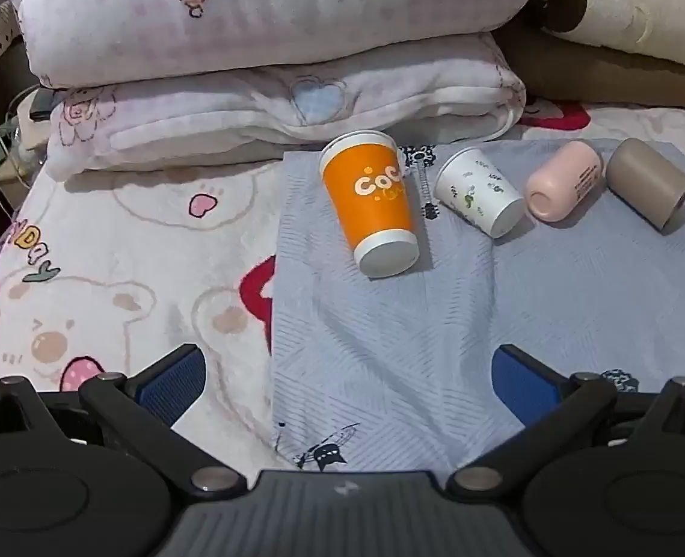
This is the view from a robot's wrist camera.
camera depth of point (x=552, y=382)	10.5 centimeters
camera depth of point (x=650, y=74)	58.6 centimeters
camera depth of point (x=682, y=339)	36.7 centimeters
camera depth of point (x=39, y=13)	34.4 centimeters
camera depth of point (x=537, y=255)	44.4 centimeters
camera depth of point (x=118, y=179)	54.5 centimeters
